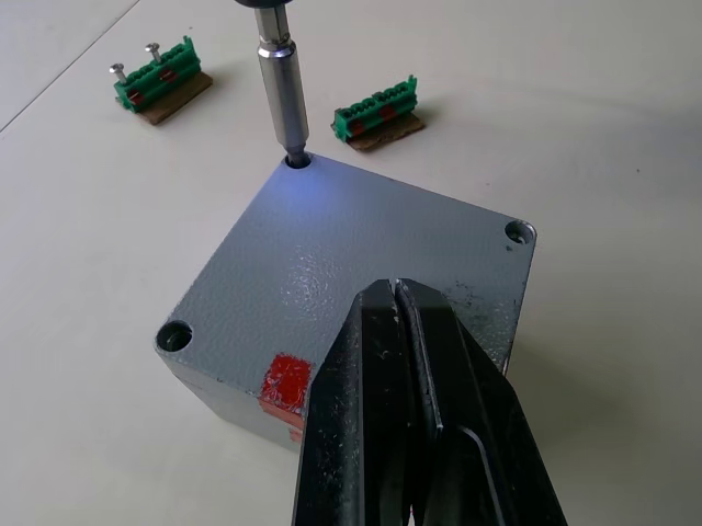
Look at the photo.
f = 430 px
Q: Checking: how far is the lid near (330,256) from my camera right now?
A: 0.110 m
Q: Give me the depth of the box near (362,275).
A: 0.107 m
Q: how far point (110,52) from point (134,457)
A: 0.218 m
